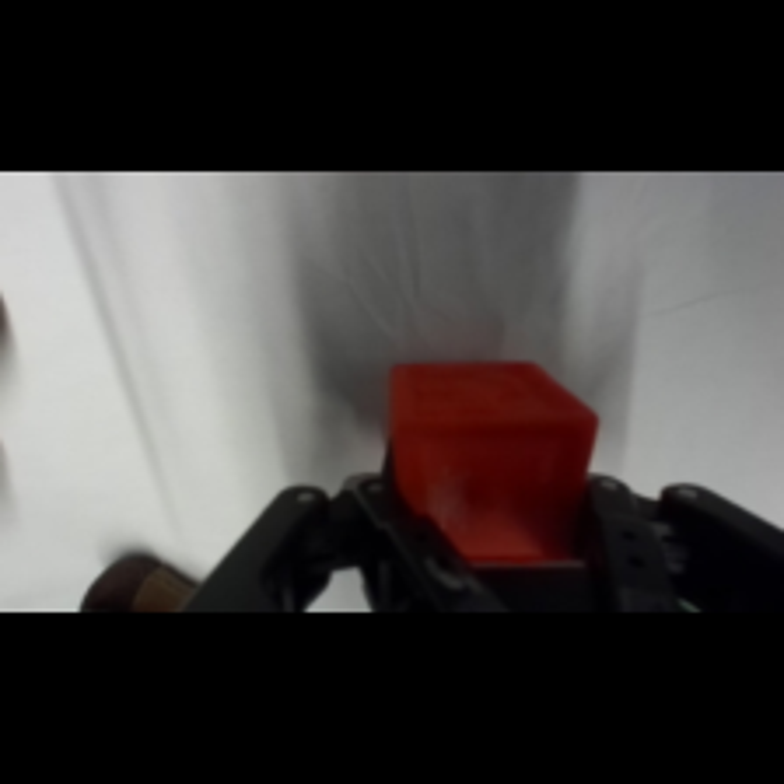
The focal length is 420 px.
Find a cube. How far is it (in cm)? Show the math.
Pixel: (484, 460)
Opposite edges: (393, 465), (586, 465)
Size in pixels = 586 − 393 = 193 px
Physical size ≈ 5.6 cm
Distance from the camera = focal length × physical size / size in pixels = 420 × 5.6 / 193 = 12.2 cm
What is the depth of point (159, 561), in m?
0.202
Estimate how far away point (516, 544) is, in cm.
13.3
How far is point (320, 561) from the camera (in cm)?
11.2
